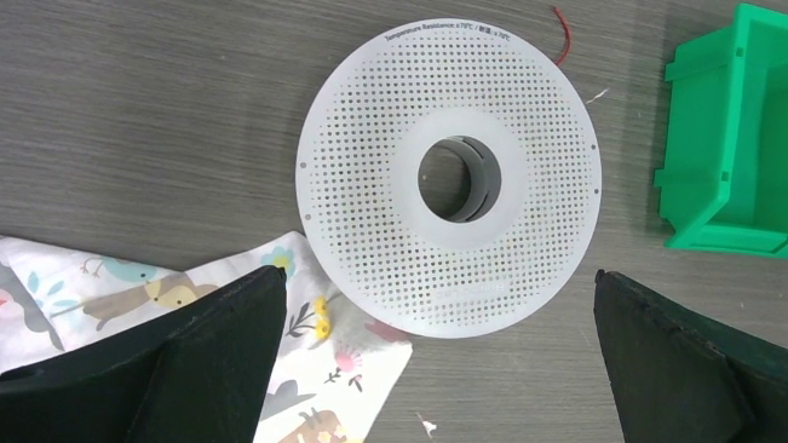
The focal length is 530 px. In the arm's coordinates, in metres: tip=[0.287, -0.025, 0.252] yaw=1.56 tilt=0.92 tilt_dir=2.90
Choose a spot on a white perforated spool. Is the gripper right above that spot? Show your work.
White perforated spool: pixel (446, 79)
Where the gripper would land: (364, 250)
Gap right in the image ≈ 0.049 m
Gap up in the image ≈ 0.105 m
Image right, in the arm's axes = (cos(yaw), sin(yaw)) = (cos(1.56), sin(1.56)) = (0.011, 1.000)
Image up, in the arm's axes = (-sin(yaw), cos(yaw)) = (-1.000, 0.011)
Move = gap right · image right + gap up · image up = 0.049 · (0.011, 1.000) + 0.105 · (-1.000, 0.011) = (-0.104, 0.050) m
New position = tip + move = (0.287, -0.025) + (-0.104, 0.050) = (0.183, 0.025) m
Distance to move = √((-0.104)² + 0.050²) = 0.115 m
Lined up (within 0.02 m)? 0.115 ≥ 0.02, so no
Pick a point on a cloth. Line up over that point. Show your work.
Cloth: pixel (32, 299)
Where the gripper would land: (364, 250)
Gap right in the image ≈ -0.196 m
Gap up in the image ≈ -0.029 m
Image right, in the arm's axes = (cos(yaw), sin(yaw)) = (cos(1.56), sin(1.56)) = (0.011, 1.000)
Image up, in the arm's axes = (-sin(yaw), cos(yaw)) = (-1.000, 0.011)
Move = gap right · image right + gap up · image up = -0.196 · (0.011, 1.000) + (-0.029) · (-1.000, 0.011) = (0.027, -0.196) m
New position = tip + move = (0.287, -0.025) + (0.027, -0.196) = (0.314, -0.221) m
Distance to move = √(0.027² + (-0.196)²) = 0.198 m
Lined up before moving (within 0.02 m)? 0.198 ≥ 0.02, so no
